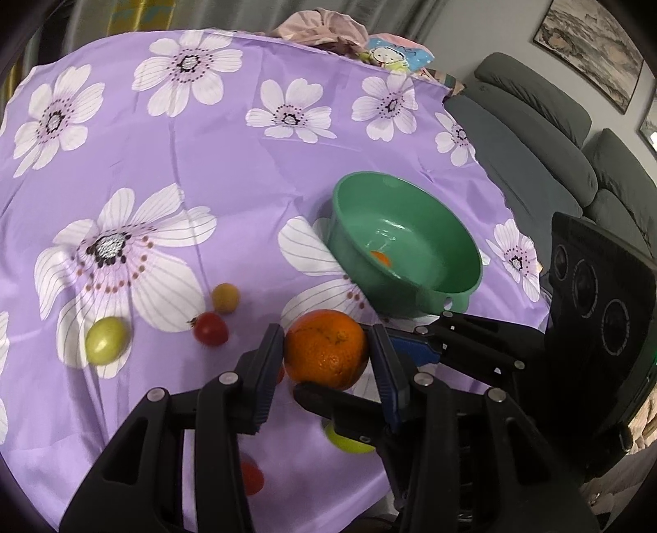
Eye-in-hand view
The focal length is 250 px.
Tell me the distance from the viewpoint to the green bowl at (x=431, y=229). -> 36.4 cm
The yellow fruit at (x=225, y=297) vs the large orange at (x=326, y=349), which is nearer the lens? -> the large orange
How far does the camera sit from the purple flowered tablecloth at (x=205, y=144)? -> 37.2 cm
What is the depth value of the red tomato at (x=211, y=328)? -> 18.5 cm
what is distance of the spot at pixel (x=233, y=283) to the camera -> 23.8 cm
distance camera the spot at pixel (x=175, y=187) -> 28.5 cm
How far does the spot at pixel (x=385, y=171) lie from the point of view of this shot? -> 56.0 cm
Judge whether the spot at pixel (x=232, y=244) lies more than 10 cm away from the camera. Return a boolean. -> true
